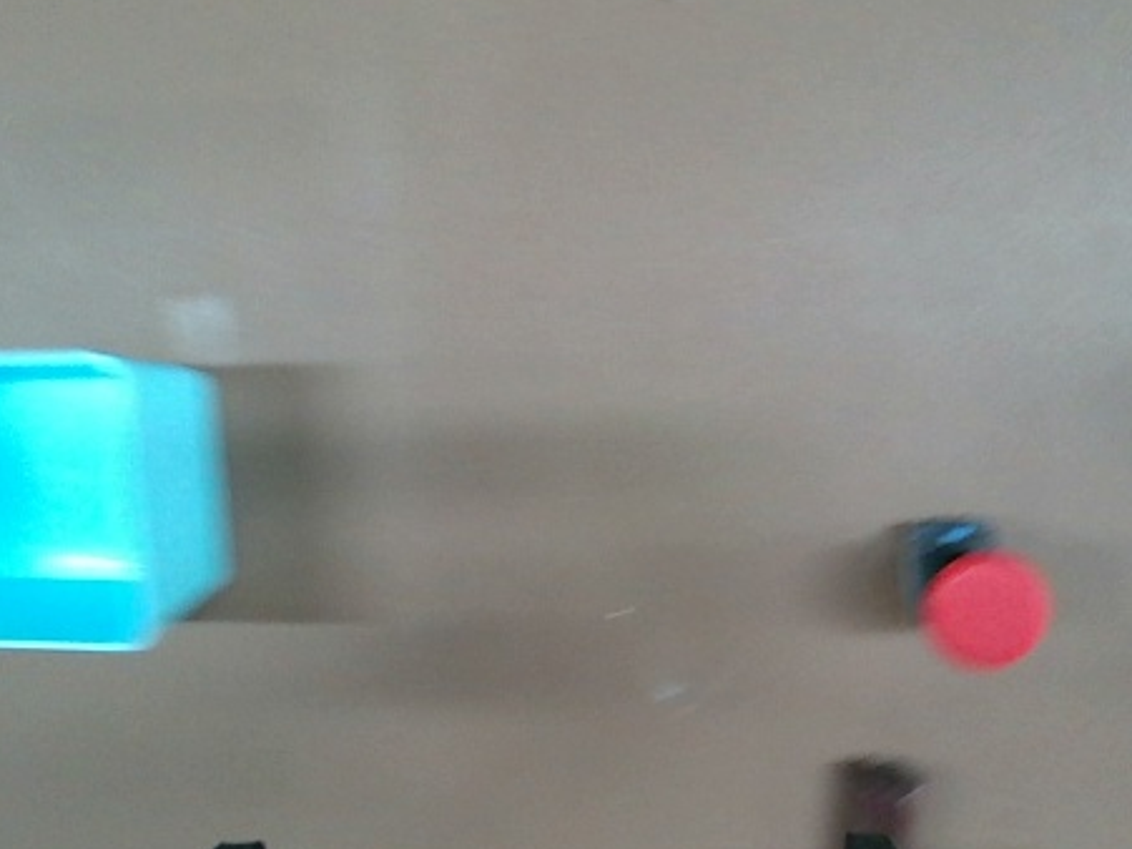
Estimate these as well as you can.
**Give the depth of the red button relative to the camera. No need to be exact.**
That's 0.31 meters.

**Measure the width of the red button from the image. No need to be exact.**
Around 0.04 meters, I'd say.

